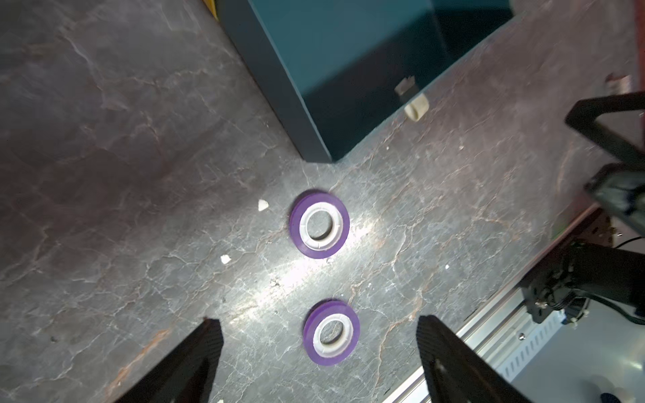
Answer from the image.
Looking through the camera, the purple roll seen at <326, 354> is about 20.8 centimeters away.
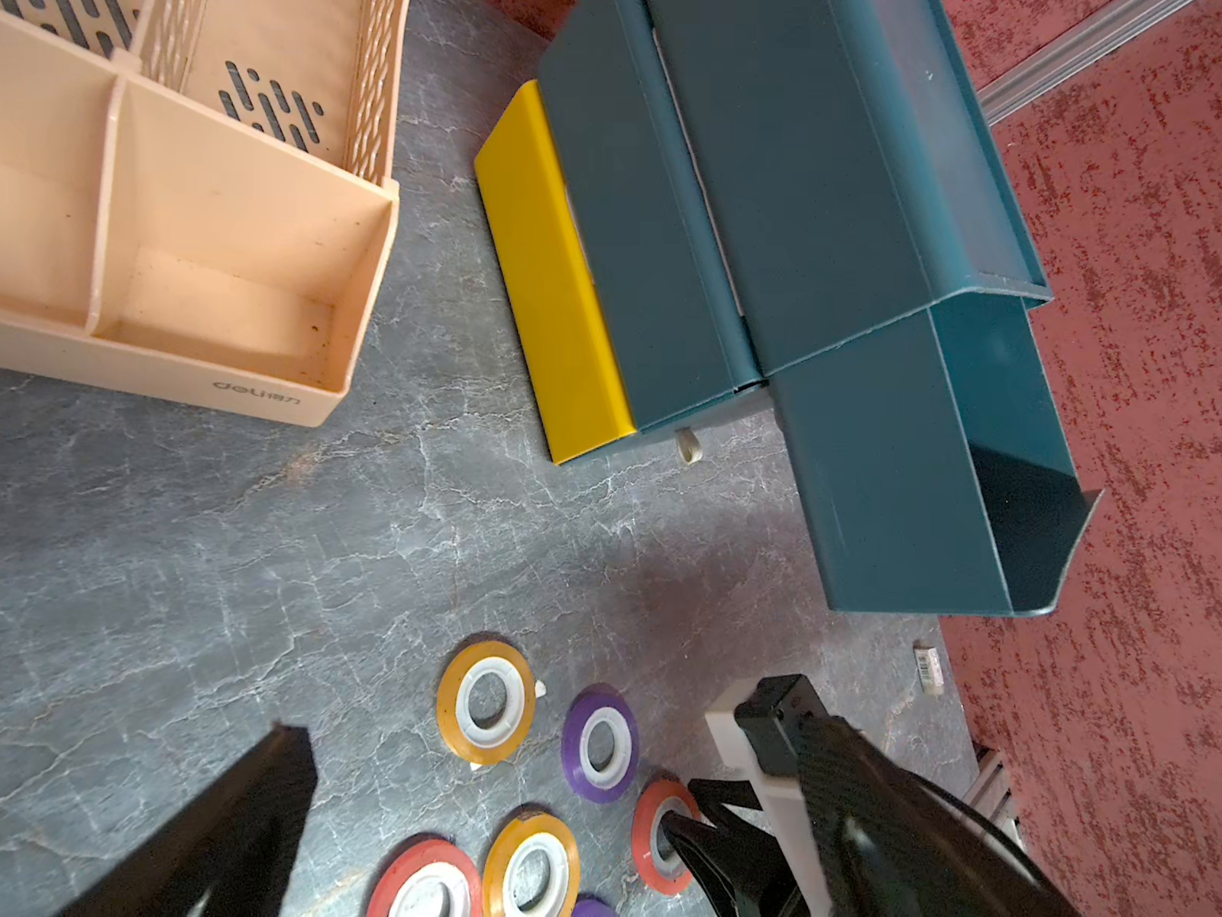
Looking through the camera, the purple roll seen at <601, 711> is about 30.5 centimeters away.
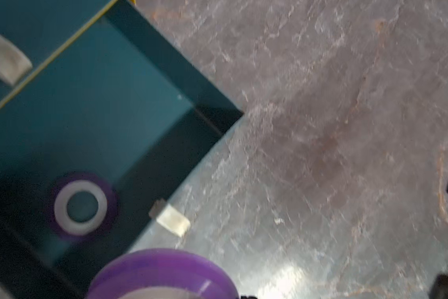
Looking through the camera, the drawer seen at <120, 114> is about 24.3 centimeters away.
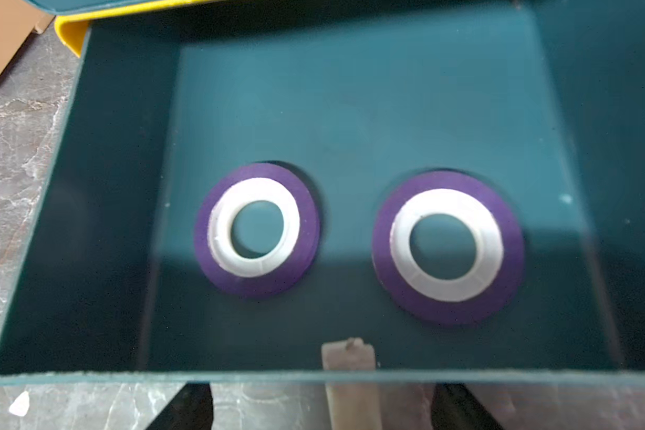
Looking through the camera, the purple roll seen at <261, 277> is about 14.1 centimeters away.
